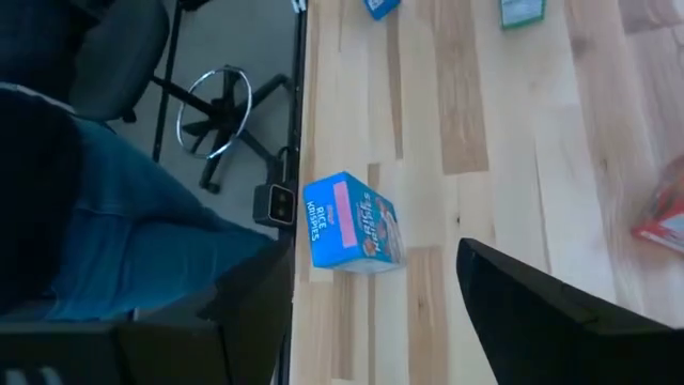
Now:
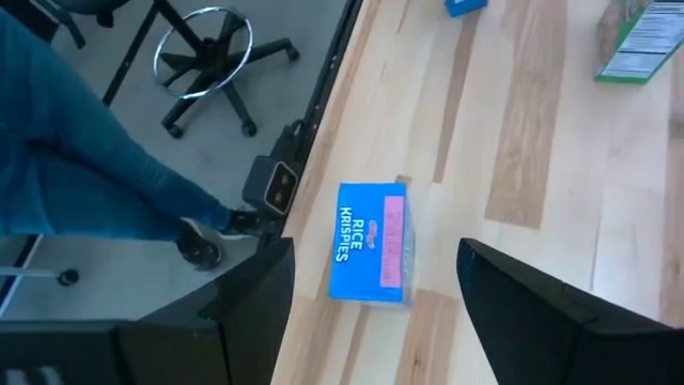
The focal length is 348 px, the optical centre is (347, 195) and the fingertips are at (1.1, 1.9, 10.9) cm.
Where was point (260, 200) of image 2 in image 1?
[266, 219]
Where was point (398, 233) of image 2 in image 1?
[346, 208]
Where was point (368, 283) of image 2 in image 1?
[337, 249]
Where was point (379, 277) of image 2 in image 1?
[342, 242]
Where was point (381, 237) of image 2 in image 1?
[336, 215]
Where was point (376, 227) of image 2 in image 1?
[332, 208]
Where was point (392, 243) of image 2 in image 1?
[344, 216]
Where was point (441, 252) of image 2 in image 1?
[417, 214]
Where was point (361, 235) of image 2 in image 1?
[324, 218]
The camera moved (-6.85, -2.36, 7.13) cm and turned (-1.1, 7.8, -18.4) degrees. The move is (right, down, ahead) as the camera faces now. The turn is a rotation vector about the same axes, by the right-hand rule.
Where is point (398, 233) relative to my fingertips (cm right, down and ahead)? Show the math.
In image 1: (346, 208)
Lens distortion: small
Without the rotation = (346, 208) rotated by (1.1, -7.8, 18.4) degrees = (296, 193)
Parallax in x = 296 − 398 = -102 px
Pixels from centre = 296 − 347 = -51 px
Depth = (focal length × move right − pixels from centre × move ahead) / parallax = (348 × (-6.85) − (-51) × 7.13) / (-102) = (-2383.8 − (-363.63)) / (-102) = -2020.17 / (-102) = 19.8 cm
Right of the camera = (x − centre x) × depth / focal length = (398 − 347) × 19.8 / 348 = 2.9 cm
Down from the camera = (y − centre y) × depth / focal length = (233 − 195) × 19.8 / 348 = 2.2 cm
Offset = (right, down, depth) − fingertips = (2.9, 2.2, 19.8) − (1.1, 1.9, 10.9) = (1.8, 0.3, 8.9) cm
Would closing now pinch that exact spot? no
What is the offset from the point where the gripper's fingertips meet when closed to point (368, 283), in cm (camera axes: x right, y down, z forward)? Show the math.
In image 1: (337, 249)
Lens distortion: small
Without the rotation = (337, 249) rotated by (1.1, -7.8, 18.4) degrees = (274, 229)
Parallax in x = 274 − 368 = -94 px
Pixels from centre = 274 − 347 = -73 px
Depth = (focal length × move right − pixels from centre × move ahead) / parallax = (348 × (-6.85) − (-73) × 7.13) / (-94) = (-2383.8 − (-520.49)) / (-94) = -1863.31 / (-94) = 19.8 cm
Right of the camera = (x − centre x) × depth / focal length = (368 − 347) × 19.8 / 348 = 1.2 cm
Down from the camera = (y − centre y) × depth / focal length = (283 − 195) × 19.8 / 348 = 5.0 cm
Offset = (right, down, depth) − fingertips = (1.2, 5.0, 19.8) − (1.1, 1.9, 10.9) = (0.1, 3.1, 8.9) cm
Would closing now pinch that exact spot? no
